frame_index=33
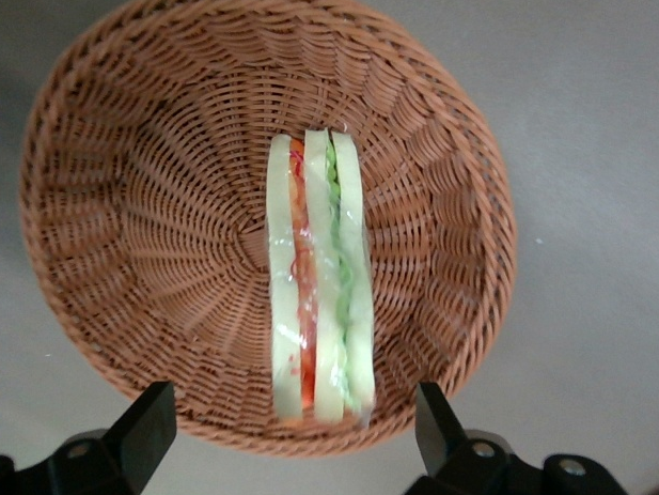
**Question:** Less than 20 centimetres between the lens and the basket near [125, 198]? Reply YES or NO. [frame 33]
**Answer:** NO

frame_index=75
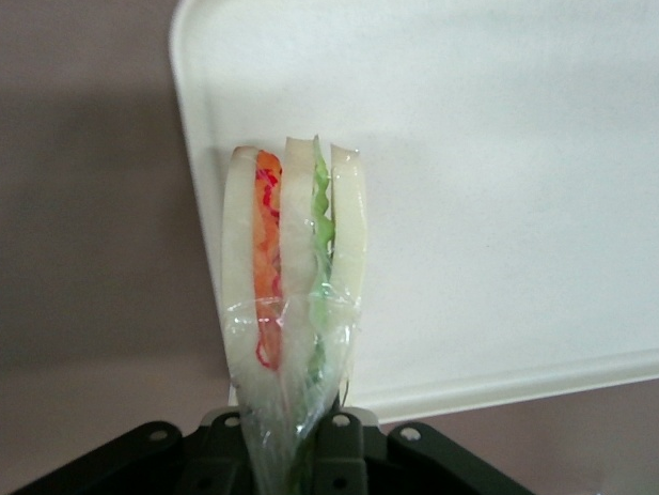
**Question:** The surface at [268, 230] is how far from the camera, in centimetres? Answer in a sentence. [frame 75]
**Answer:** The surface at [268, 230] is at a depth of 14.2 centimetres.

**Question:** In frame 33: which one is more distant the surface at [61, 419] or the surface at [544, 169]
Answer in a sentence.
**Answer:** Of the surface at [61, 419] and the surface at [544, 169], the one sitting further away is the surface at [61, 419].

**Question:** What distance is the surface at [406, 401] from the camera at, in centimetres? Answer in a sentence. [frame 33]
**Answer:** Judging by eye, the surface at [406, 401] is 26.5 centimetres from the camera.

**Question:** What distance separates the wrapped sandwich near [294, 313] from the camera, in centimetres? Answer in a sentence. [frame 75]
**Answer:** The wrapped sandwich near [294, 313] sits 12.7 centimetres from the camera.

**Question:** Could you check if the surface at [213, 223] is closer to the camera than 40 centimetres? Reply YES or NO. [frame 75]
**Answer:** YES

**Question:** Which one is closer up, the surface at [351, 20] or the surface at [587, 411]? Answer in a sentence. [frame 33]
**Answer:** Weighing the surface at [351, 20] against the surface at [587, 411] for camera distance, the nearer is the surface at [351, 20].

